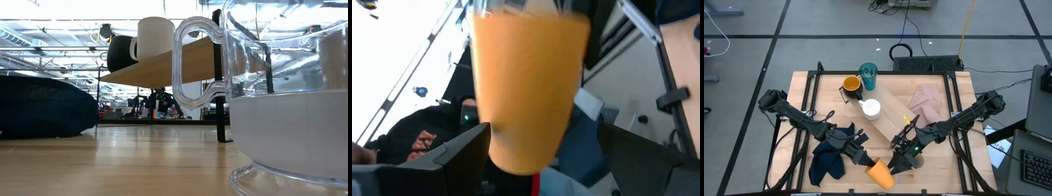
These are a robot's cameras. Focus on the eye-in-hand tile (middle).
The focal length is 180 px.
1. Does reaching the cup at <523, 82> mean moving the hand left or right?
left
